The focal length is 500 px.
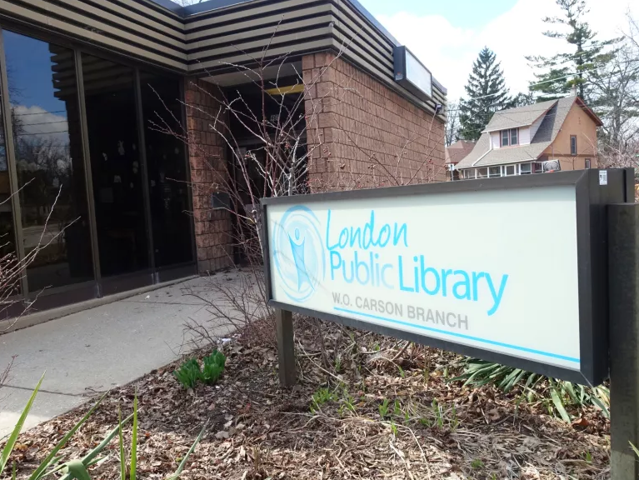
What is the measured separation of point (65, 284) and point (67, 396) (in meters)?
2.73

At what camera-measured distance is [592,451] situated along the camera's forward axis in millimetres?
2344

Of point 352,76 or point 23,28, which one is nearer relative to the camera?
point 23,28

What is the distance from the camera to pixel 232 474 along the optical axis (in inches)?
92.8

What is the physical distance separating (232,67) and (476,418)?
20.3 ft

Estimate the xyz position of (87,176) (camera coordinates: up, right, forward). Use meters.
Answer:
(0.78, -2.83, 6.07)

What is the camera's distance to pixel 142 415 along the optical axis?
10.0ft

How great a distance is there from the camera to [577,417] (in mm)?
2686

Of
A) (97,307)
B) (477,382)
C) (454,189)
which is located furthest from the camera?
(97,307)

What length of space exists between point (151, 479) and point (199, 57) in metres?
6.49

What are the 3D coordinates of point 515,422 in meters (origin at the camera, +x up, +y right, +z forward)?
(-0.98, 1.05, 2.66)

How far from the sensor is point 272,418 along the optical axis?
9.49 ft

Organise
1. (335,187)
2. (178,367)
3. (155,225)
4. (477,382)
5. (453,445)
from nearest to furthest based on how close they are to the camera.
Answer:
(453,445) → (477,382) → (178,367) → (335,187) → (155,225)

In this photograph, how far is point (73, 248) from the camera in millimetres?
5926

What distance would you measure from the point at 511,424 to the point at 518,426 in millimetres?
37

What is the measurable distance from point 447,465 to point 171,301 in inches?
181

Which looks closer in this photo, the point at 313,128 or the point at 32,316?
the point at 32,316

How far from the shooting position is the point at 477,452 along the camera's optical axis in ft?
7.88

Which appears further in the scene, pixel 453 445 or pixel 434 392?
pixel 434 392

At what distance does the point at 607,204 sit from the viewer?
1.64 metres

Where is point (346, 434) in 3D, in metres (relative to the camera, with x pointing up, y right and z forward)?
(-1.04, 0.15, 2.65)

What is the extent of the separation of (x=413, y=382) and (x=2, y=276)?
8.77ft

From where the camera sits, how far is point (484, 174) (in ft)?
151
